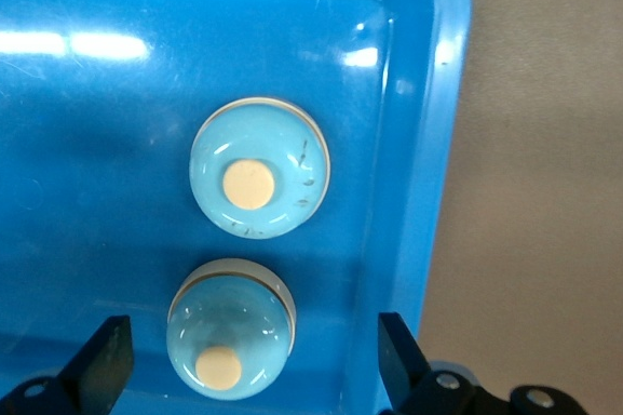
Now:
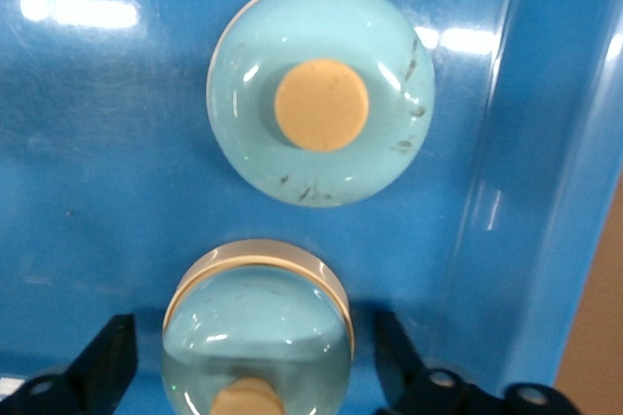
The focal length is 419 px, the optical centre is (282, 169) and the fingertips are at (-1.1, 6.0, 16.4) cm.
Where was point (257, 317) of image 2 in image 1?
[224, 307]
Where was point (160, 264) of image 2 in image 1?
[166, 277]
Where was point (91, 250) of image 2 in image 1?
[118, 269]
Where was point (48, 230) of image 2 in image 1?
[89, 257]
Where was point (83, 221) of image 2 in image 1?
[113, 249]
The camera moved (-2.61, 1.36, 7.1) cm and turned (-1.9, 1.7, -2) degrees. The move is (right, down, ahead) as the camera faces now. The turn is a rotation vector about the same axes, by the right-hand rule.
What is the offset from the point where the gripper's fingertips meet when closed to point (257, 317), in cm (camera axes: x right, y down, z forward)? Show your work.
In image 1: (224, 307)
Lens distortion: small
With the camera's turn undone = (224, 307) rotated by (1.9, -1.7, 2) degrees = (207, 290)
Disparity in x = 207 - 257 = -50 px
Pixels from centre = 207 - 282 = -75 px
Depth = (focal length × move right - pixels from centre × move ahead) / disparity = (419 × (-2.61) - (-75) × 7.1) / (-50) = (-1093.59 - (-532.5)) / (-50) = -561.09 / (-50) = 11.2 cm
Right of the camera = (x - centre x) × depth / focal length = (257 - 282) × 11.2 / 419 = -0.7 cm
Down from the camera = (y - centre y) × depth / focal length = (317 - 169) × 11.2 / 419 = 4.0 cm
From the fingertips = (right, down, depth) - fingertips = (-0.7, 4.0, 11.2) - (-1.1, 6.0, 16.4) = (0.4, -2.0, -5.2) cm
Between the fingers? no
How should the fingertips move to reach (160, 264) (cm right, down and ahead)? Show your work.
In image 1: (166, 277)
Lens distortion: small, but there's too little parallax to triangulate reliably
Depth by eye ≈ 14.7 cm
Right of the camera = (x - centre x) × depth / focal length = (160 - 282) × 14.7 / 419 = -4.3 cm
Down from the camera = (y - centre y) × depth / focal length = (264 - 169) × 14.7 / 419 = 3.3 cm
From the fingertips = (right, down, depth) - fingertips = (-4.3, 3.3, 14.7) - (-1.1, 6.0, 16.4) = (-3.2, -2.7, -1.7) cm
Between the fingers? no
